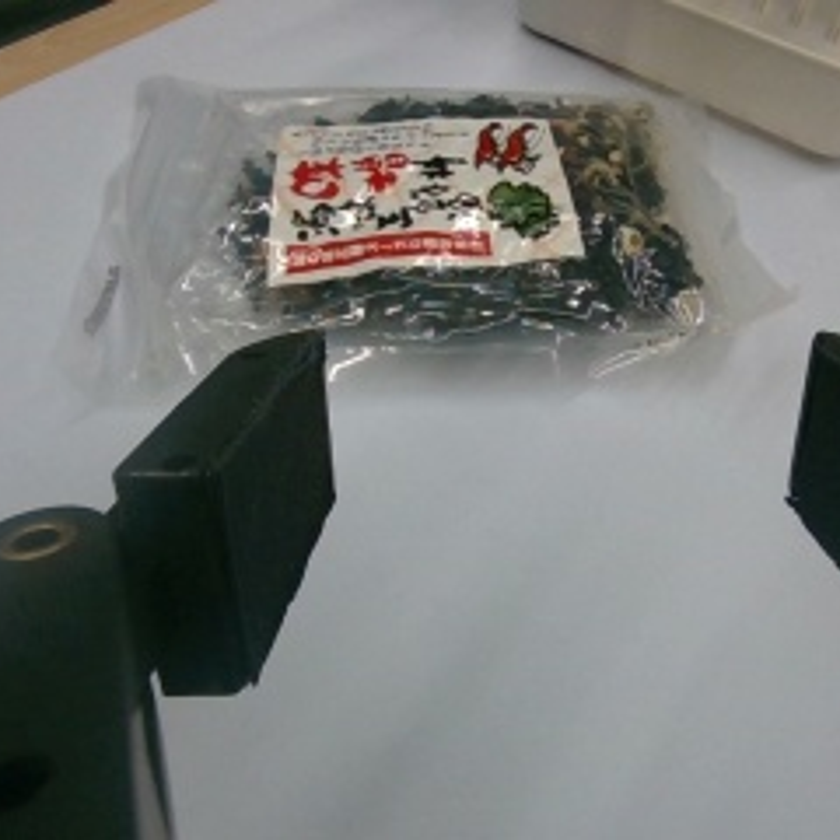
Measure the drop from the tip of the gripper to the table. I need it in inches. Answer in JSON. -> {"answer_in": 5.6}
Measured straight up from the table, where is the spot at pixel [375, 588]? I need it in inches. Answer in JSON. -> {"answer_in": 0.0}
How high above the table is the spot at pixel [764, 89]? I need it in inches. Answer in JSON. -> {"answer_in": 1.1}
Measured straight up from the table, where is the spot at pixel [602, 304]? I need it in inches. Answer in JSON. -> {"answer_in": 0.9}
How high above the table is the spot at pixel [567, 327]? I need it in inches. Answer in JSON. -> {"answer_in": 0.7}
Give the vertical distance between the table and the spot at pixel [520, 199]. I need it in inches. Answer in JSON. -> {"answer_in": 1.2}
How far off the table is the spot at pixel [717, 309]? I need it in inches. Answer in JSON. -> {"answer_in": 0.7}
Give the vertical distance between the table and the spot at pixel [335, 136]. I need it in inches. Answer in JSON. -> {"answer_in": 0.8}
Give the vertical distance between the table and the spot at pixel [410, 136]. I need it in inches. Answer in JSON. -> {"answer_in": 1.0}
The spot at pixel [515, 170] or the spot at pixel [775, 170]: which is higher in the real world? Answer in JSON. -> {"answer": "spot at pixel [515, 170]"}
